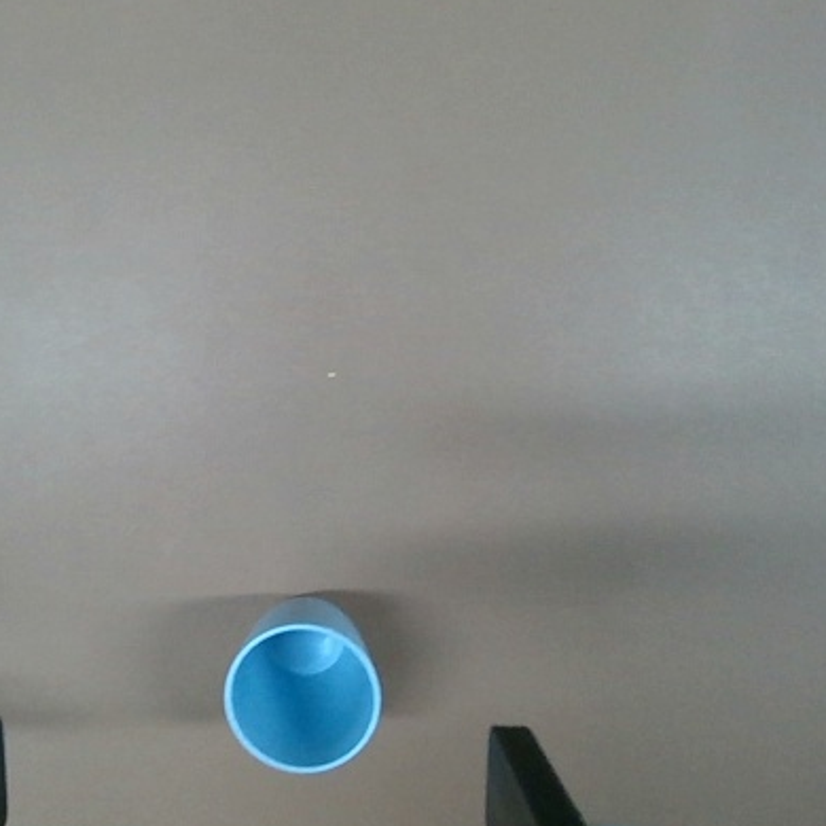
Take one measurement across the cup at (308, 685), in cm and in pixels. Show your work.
Physical size: about 8.4 cm
Endpoints: (246, 748), (359, 636)
Apparent size = sqrt((359 - 246)^2 + (748 - 636)^2) = 159 px
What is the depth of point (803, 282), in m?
0.49
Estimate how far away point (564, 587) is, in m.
0.51
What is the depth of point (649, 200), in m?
0.49
